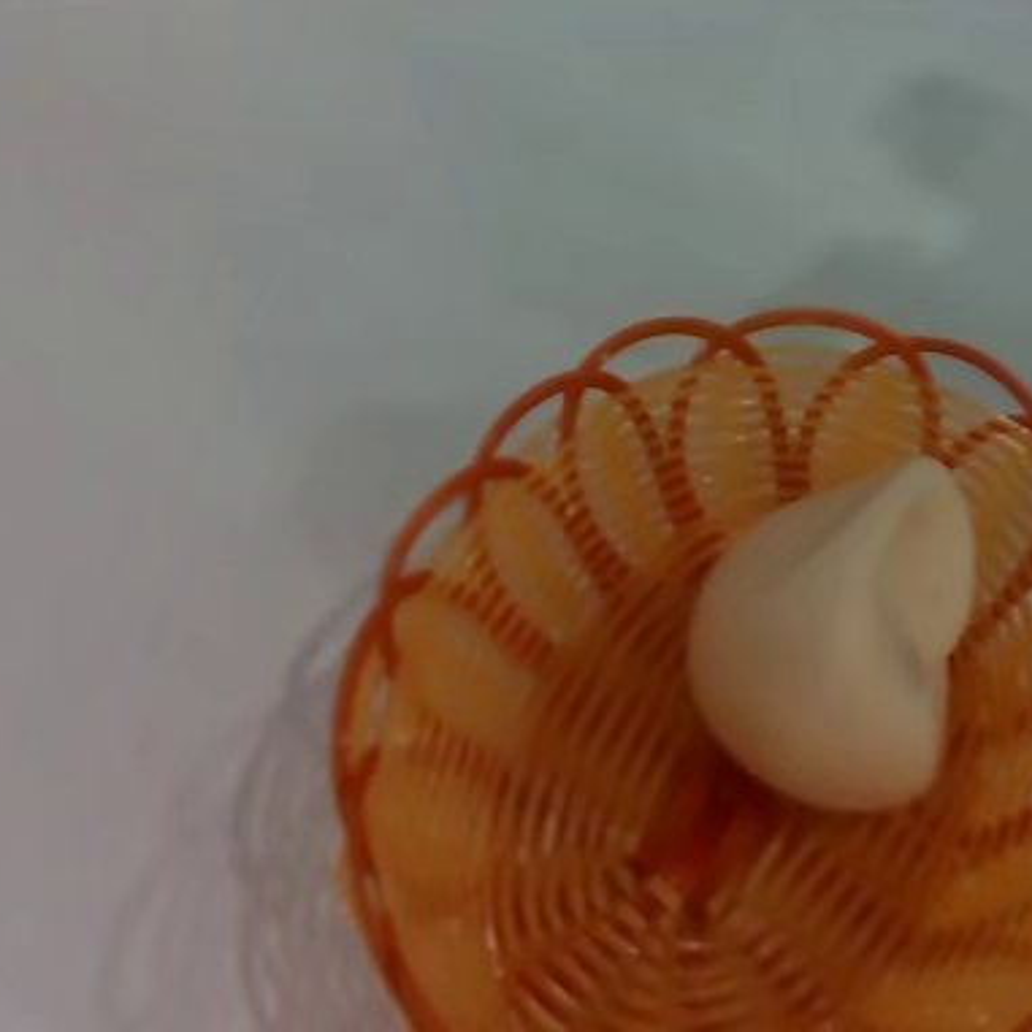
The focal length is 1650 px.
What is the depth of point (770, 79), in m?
0.470
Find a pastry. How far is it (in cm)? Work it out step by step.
Pixel: (838, 635)
Edge pixels: (698, 596), (953, 650)
Span in pixels = sqrt((953 - 698)^2 + (650 - 596)^2) = 261 px
Actual span ≈ 4.7 cm
Depth = focal length * actual span / span in pixels = 1650 * 4.7 / 261 = 29.7 cm
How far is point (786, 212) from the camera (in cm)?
43.3
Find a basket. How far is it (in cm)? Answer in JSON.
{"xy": [480, 640], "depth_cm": 29.0}
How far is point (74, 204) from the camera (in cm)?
36.9
